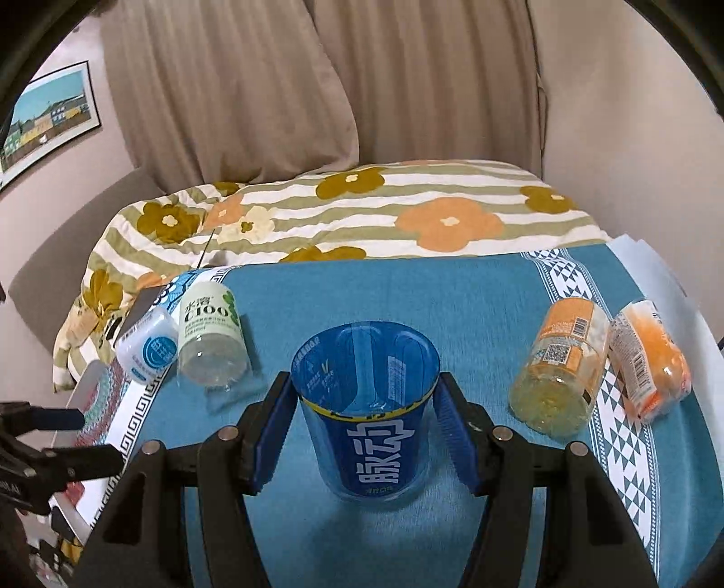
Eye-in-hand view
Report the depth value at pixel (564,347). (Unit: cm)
13
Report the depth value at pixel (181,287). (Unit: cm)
36
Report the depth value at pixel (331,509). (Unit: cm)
14
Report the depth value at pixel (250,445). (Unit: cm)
7
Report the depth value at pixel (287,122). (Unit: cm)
106
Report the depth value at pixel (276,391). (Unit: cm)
10
